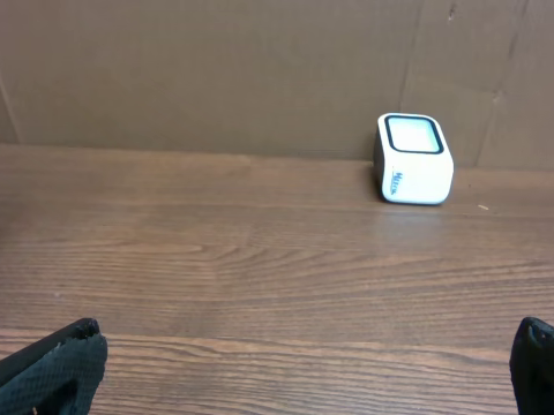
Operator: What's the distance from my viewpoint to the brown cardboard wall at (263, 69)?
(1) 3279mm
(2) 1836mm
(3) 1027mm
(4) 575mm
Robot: 4
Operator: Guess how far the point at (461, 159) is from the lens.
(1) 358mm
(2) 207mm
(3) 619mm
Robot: 3
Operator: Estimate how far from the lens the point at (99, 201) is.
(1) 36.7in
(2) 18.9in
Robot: 2
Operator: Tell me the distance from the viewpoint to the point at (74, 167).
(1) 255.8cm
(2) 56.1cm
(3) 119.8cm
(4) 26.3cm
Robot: 2
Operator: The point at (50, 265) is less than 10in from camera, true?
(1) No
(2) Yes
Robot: 1
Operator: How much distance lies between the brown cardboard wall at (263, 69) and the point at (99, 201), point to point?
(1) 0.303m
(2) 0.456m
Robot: 1
